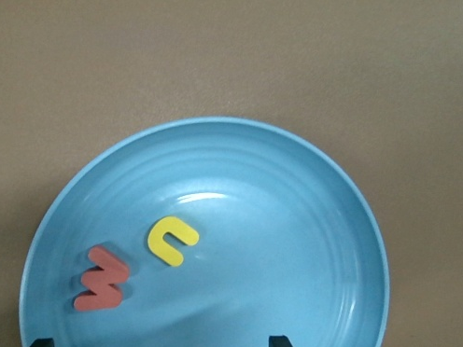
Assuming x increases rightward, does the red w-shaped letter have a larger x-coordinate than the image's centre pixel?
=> No.
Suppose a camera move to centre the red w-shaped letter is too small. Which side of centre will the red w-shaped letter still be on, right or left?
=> Left.
